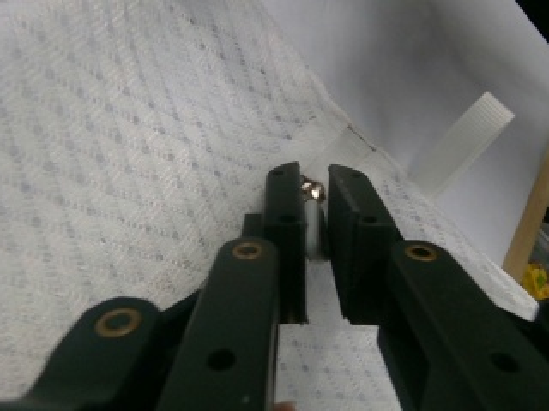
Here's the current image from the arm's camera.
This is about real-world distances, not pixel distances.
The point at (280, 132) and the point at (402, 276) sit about 78mm from each other.
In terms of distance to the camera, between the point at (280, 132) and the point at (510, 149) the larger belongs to the point at (510, 149).
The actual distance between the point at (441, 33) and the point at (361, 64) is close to 66mm.
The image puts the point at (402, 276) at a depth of 66mm.
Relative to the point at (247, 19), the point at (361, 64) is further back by 23mm.
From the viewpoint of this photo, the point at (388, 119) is 150mm away.
